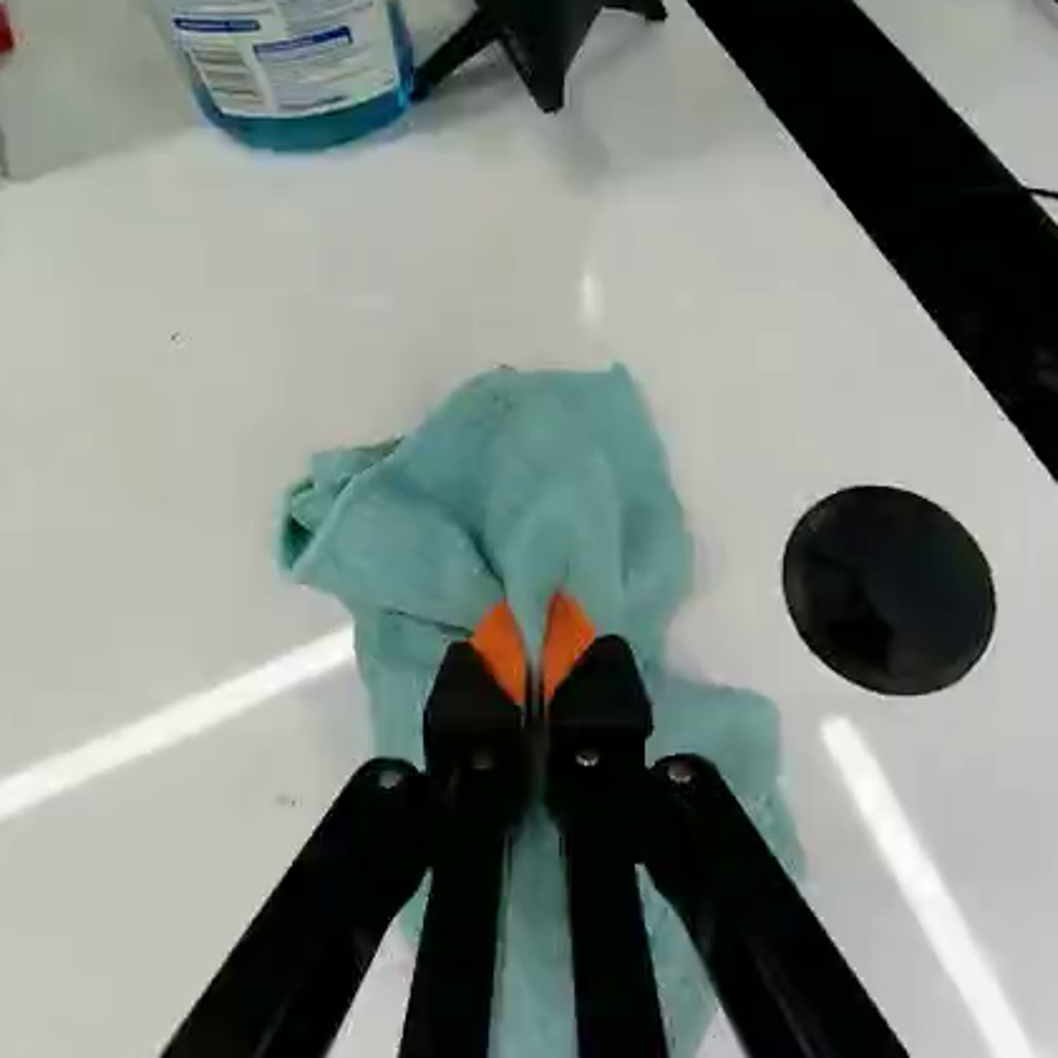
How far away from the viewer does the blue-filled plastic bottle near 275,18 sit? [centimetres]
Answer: 25.5
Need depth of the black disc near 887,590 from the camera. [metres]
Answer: 0.254
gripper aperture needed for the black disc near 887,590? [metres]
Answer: 0.090
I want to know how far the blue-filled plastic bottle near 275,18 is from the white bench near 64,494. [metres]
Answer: 0.226
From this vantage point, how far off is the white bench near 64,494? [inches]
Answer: 10.4
